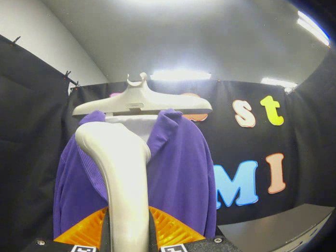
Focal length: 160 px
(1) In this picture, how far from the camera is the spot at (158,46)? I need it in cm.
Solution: I'd estimate 244.4 cm.
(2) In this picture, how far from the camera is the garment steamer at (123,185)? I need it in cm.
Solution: I'd estimate 10.7 cm.
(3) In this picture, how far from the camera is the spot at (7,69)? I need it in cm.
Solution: I'd estimate 48.3 cm.
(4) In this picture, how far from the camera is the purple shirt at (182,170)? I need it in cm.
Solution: I'd estimate 29.7 cm.
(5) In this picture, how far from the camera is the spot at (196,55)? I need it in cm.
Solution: I'd estimate 264.7 cm.
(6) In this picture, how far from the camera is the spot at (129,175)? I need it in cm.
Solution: I'd estimate 11.4 cm.
